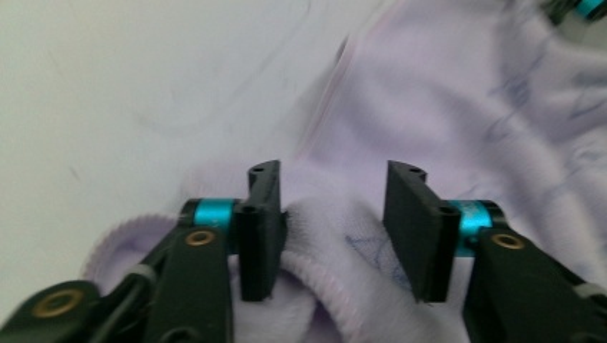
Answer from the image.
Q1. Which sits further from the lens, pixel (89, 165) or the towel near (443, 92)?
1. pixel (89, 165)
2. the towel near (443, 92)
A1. 2

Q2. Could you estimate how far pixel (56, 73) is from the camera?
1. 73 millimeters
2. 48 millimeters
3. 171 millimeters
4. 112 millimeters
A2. 3

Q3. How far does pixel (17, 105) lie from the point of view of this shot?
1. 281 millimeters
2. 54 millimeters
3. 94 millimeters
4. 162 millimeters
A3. 4

